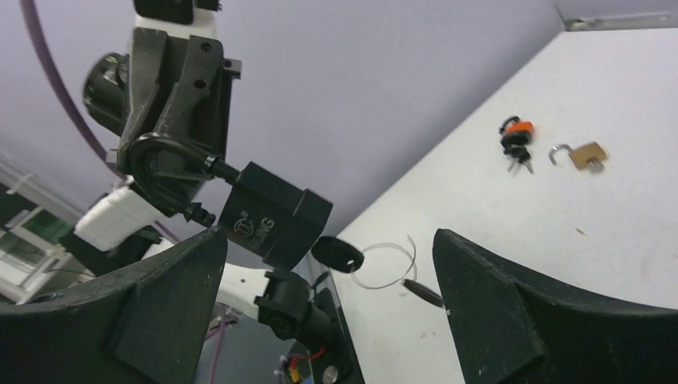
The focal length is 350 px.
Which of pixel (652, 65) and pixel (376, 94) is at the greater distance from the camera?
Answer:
Pixel (376, 94).
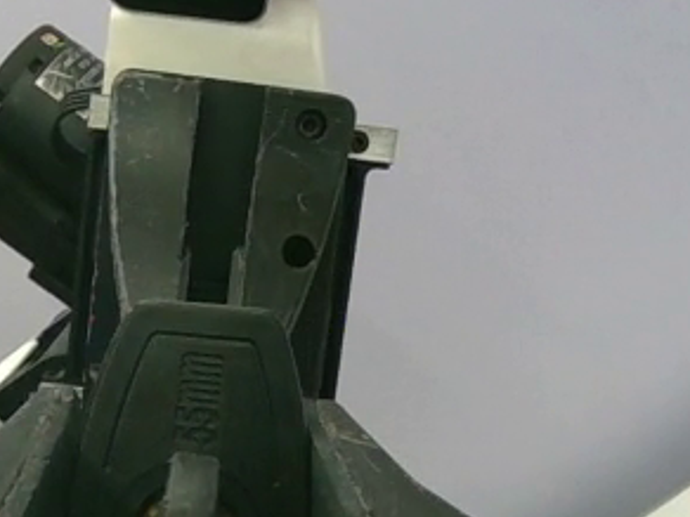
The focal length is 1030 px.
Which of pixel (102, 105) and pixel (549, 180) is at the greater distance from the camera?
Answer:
Pixel (549, 180).
